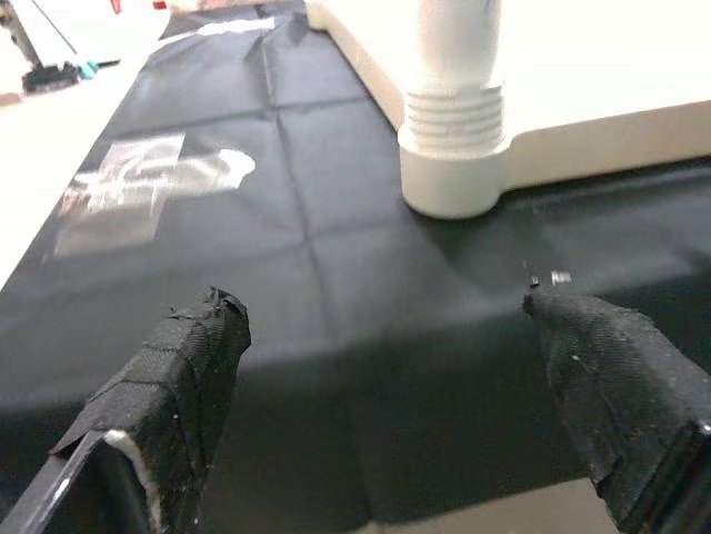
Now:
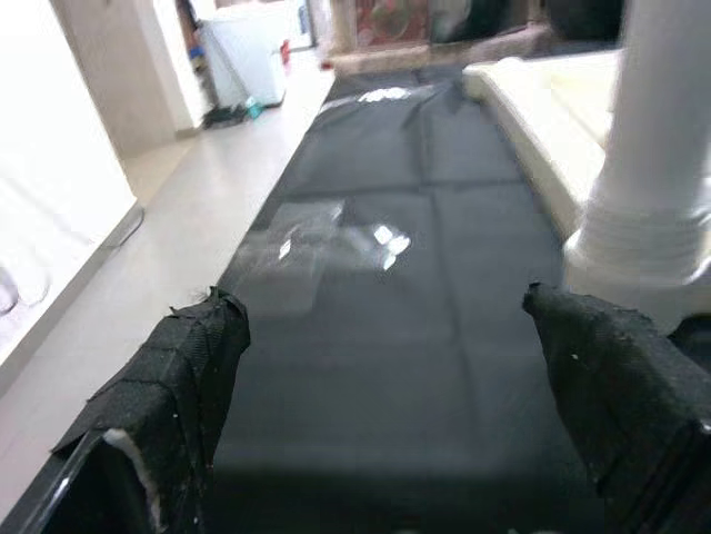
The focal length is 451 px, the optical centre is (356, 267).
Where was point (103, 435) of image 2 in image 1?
on the gripper
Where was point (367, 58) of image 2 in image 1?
out of view
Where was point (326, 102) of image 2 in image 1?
[160, 41]
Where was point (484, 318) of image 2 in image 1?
[333, 220]
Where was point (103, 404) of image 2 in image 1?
on the gripper
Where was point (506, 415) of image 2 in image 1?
[355, 297]
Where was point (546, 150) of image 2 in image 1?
[382, 63]
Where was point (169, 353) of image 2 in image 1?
on the gripper
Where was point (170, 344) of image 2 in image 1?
on the gripper
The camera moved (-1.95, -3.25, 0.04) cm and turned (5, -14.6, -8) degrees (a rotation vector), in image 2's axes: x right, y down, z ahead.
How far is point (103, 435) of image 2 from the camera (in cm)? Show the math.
Same point in image 1: it moves with the camera, so can't triangulate
Estimated depth ~ 5.8 cm
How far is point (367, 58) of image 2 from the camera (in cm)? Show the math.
Same point in image 1: out of view, so can't triangulate
Estimated depth ~ 114.1 cm
